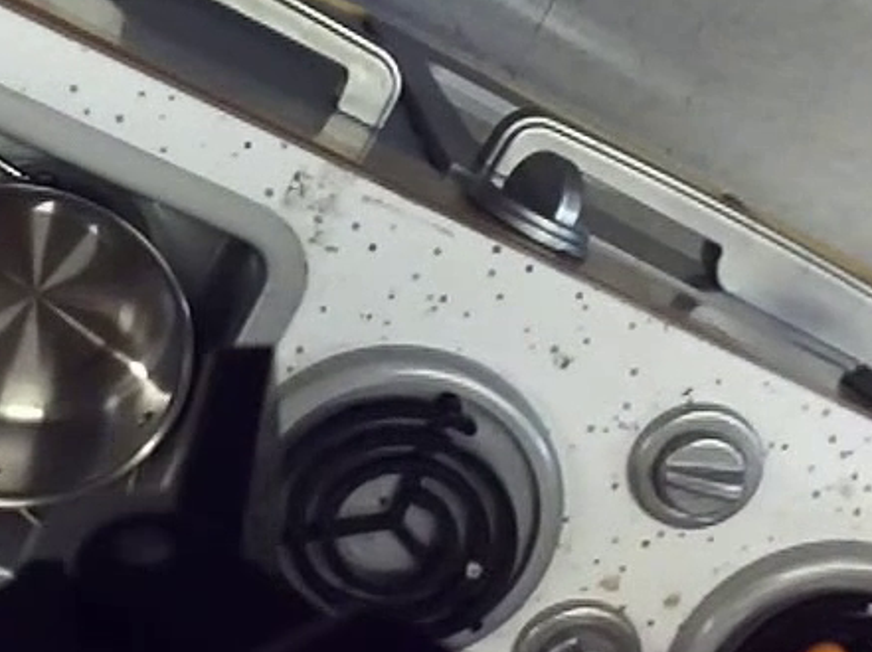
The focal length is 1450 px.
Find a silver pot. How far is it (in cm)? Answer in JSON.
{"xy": [14, 346], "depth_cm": 55.5}
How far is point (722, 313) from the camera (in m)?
0.66
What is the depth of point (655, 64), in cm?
122.3
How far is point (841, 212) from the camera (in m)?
1.25
